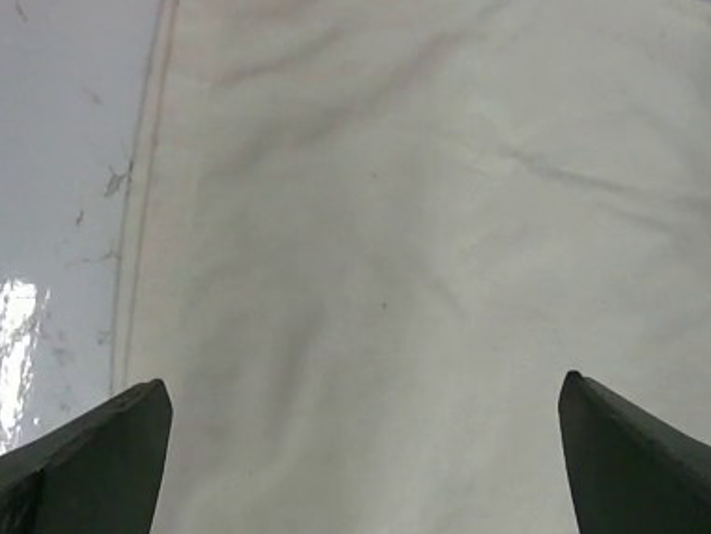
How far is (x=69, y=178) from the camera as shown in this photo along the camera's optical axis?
12.98 inches

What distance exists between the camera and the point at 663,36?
16.99 inches

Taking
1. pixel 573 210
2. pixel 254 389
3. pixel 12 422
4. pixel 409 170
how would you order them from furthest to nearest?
1. pixel 573 210
2. pixel 409 170
3. pixel 254 389
4. pixel 12 422

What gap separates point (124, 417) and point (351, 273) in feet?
0.827

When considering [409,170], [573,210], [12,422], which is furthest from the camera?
[573,210]

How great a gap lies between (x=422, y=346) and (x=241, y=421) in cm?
10.0

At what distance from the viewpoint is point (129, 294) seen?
0.336 meters

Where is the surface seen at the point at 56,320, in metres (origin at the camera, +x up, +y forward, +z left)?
(-0.024, 0.326, 0.133)

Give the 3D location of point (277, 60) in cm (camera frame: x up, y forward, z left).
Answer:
(10.0, 36.0, 3.8)

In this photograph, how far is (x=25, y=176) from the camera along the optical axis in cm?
32.4

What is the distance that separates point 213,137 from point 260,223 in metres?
0.046

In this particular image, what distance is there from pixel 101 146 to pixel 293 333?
0.405 feet

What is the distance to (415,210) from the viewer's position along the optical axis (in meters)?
0.380

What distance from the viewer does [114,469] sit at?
0.380 ft

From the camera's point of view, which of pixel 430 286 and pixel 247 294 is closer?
pixel 247 294

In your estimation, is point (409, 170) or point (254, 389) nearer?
point (254, 389)

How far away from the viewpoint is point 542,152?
404 mm

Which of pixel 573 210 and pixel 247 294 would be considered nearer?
pixel 247 294

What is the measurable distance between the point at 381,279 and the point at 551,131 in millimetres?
129

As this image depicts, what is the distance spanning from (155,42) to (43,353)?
0.151 meters

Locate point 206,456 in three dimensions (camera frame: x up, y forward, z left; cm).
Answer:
(-9.0, 34.4, 7.1)

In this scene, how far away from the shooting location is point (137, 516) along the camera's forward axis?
4.99 inches

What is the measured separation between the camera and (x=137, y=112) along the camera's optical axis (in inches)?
13.37
